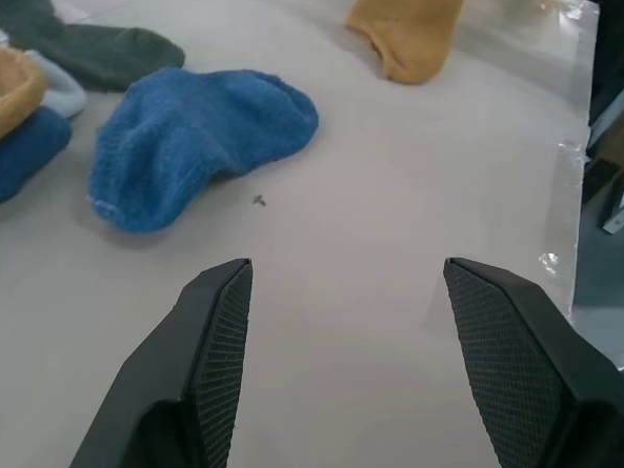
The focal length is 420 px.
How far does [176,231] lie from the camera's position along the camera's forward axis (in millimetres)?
207

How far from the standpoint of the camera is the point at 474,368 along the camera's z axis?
0.089m

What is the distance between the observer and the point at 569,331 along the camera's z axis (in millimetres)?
66

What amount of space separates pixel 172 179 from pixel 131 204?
0.023 meters

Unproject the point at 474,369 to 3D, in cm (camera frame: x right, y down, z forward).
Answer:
(3.6, 3.0, 8.9)

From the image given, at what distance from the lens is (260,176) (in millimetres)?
242

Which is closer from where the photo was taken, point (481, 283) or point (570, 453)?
point (570, 453)

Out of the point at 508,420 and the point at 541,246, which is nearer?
the point at 508,420

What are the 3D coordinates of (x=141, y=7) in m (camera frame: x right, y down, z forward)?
(-0.142, -0.189, 0.340)

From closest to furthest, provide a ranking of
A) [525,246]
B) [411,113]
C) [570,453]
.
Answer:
[570,453] → [525,246] → [411,113]

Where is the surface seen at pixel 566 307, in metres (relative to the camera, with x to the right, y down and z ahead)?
(0.137, 0.040, 0.219)

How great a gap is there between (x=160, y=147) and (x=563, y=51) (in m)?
0.440

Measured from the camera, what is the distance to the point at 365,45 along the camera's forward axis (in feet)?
1.202

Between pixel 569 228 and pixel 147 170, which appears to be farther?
pixel 569 228

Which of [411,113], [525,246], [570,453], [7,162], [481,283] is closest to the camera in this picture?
[570,453]

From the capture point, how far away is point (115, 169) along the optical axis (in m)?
0.196

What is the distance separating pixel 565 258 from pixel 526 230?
27 millimetres

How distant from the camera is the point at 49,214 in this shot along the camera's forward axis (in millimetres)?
200

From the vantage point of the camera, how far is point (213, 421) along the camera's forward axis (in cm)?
6.6

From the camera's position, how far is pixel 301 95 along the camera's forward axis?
0.278 m

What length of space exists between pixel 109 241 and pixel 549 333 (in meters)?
0.188

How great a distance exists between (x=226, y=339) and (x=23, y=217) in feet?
0.573

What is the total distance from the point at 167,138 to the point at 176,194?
3.2 centimetres
